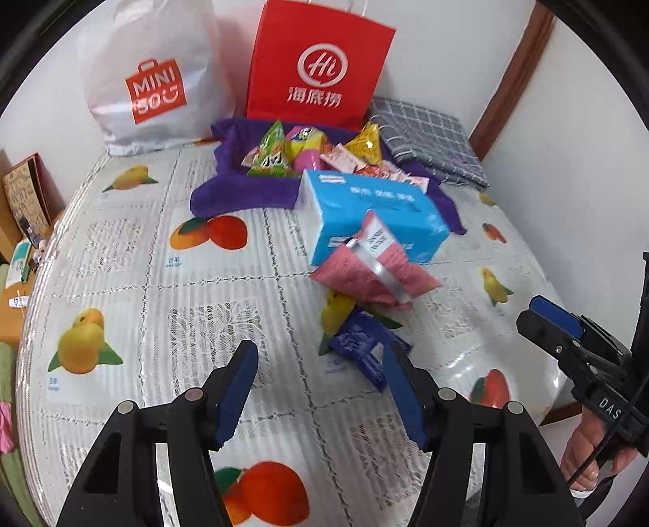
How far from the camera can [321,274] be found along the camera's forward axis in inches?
8.43

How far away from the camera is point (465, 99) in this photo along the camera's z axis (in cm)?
48.1

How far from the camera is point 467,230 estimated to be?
0.374 m

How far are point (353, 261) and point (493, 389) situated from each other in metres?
0.211

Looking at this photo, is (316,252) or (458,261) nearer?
(316,252)

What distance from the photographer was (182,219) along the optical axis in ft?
0.781

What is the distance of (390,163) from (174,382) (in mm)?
435

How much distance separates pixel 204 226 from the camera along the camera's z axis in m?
0.239

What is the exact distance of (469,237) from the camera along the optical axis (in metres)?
0.360

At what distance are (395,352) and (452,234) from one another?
0.319 m

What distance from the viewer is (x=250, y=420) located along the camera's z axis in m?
0.149

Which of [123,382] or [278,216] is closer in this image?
[123,382]

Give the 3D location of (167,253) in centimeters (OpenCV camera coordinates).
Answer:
(-14.8, -2.7, 21.0)

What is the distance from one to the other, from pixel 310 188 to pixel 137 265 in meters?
0.185

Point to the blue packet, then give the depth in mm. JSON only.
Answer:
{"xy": [367, 345], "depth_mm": 186}

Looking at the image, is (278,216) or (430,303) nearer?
(430,303)

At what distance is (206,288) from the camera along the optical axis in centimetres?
20.1

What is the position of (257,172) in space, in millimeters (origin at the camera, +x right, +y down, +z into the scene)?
(-67, -118, 248)
